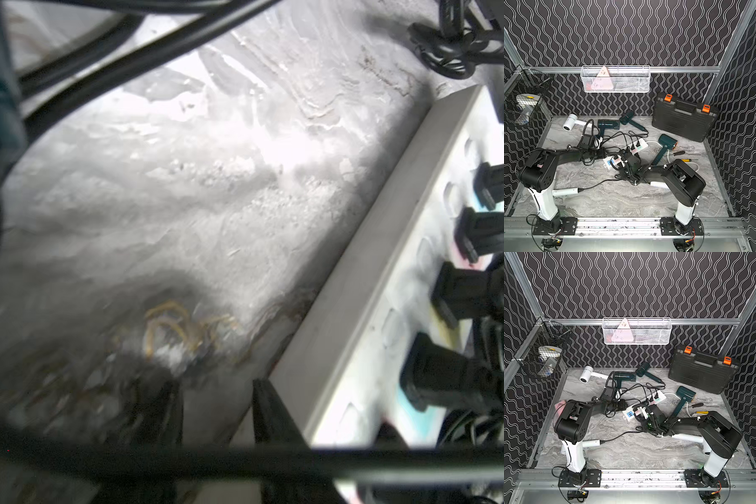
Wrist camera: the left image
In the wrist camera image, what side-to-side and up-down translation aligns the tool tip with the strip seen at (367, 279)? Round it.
0.06 m to the right; 0.02 m up
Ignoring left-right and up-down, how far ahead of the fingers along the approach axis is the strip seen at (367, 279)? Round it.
0.04 m
